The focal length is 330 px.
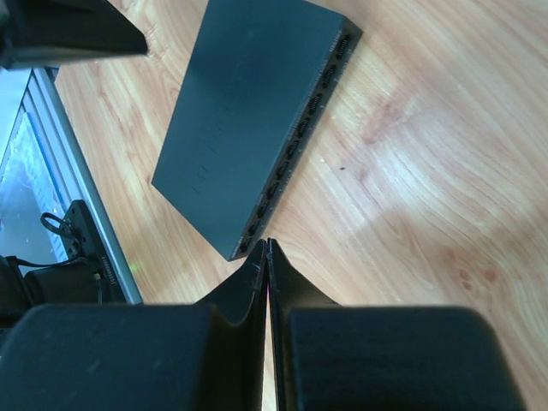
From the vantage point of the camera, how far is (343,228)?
0.641 ft

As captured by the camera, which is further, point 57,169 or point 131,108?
point 57,169

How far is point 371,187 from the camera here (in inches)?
7.23

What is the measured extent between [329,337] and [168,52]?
29.9cm

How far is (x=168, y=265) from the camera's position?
11.90 inches

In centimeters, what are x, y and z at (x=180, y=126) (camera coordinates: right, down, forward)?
(-6.5, -5.6, 23.8)

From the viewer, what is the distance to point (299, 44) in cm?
17.5

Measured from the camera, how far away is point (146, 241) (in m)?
0.320

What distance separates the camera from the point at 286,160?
19.9cm

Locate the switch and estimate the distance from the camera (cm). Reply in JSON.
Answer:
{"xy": [257, 111], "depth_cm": 19.6}

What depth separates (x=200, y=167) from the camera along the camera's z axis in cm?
22.9

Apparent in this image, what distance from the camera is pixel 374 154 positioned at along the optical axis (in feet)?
0.594

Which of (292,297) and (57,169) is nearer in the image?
(292,297)

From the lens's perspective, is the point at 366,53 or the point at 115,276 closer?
the point at 366,53

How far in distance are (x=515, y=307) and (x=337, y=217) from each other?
0.095 m

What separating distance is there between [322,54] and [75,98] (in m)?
0.338

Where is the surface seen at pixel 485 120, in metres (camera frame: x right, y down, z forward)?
(0.098, -0.038, 0.149)

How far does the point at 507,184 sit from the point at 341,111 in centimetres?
9.0
